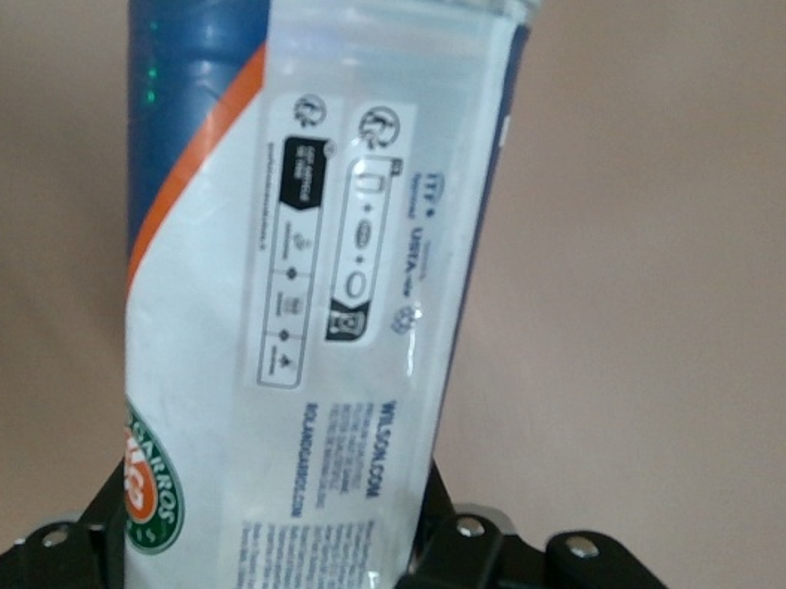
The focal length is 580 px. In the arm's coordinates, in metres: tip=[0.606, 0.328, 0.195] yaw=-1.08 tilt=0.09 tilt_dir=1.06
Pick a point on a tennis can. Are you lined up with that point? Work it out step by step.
Tennis can: pixel (313, 270)
Spot straight below the gripper: (278, 467)
Gap right in the image ≈ 0.014 m
Gap up in the image ≈ 0.060 m
Image right, in the arm's axes = (cos(yaw), sin(yaw)) = (cos(-1.08), sin(-1.08)) = (0.471, -0.882)
Image up, in the arm's axes = (-sin(yaw), cos(yaw)) = (0.882, 0.471)
Move = gap right * image right + gap up * image up = 0.014 * (0.471, -0.882) + 0.060 * (0.882, 0.471) = (0.060, 0.016) m
Target = tip + move = (0.606, 0.328) + (0.060, 0.016) = (0.666, 0.344) m
Length of the move = sqrt(0.060^2 + 0.016^2) = 0.062 m
Lined up (within 0.02 m)? 0.062 >= 0.02, so no
